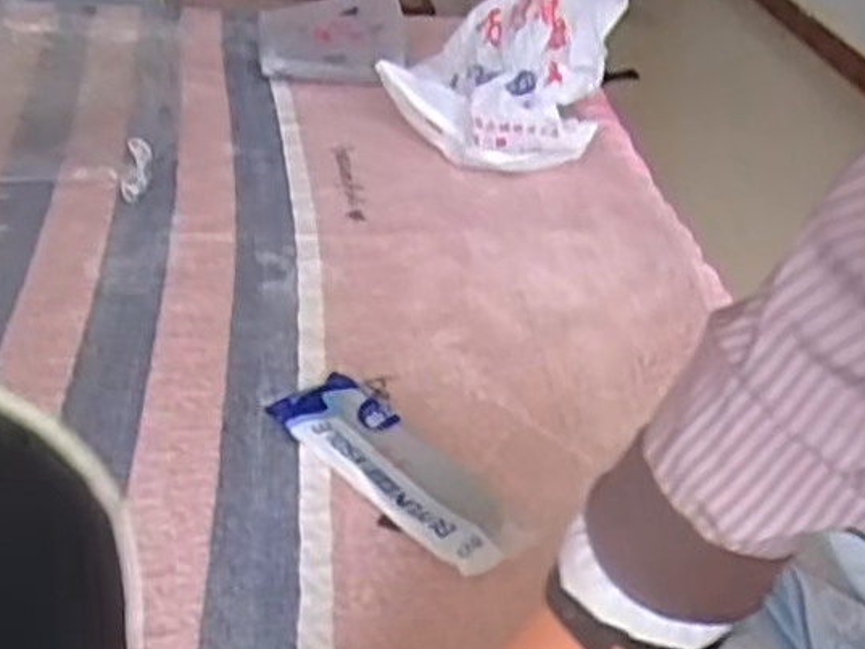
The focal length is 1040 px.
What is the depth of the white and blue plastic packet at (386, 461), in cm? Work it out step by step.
Edges: (302, 388), (502, 558)
True span ~ 25.2 cm
Span in the image = sqrt((502 - 302)**2 + (558 - 388)**2) = 262 px
Depth = focal length * true span / span in the image = 1040 * 25.2 / 262 = 100.0 cm
